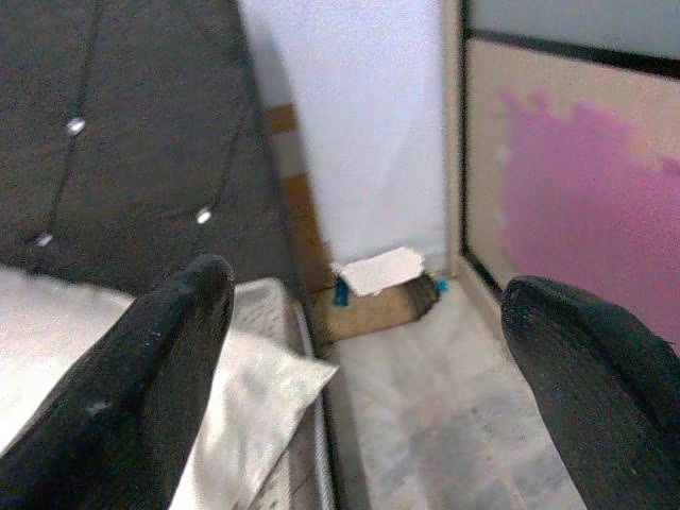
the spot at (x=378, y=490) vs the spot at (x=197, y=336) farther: the spot at (x=378, y=490)
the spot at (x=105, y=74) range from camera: 63.4 cm
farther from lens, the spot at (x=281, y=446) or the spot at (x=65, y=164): the spot at (x=65, y=164)
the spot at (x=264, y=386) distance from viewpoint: 52.4 cm
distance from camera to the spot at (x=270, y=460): 47.3 cm
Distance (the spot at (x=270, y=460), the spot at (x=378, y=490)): 45.6 cm
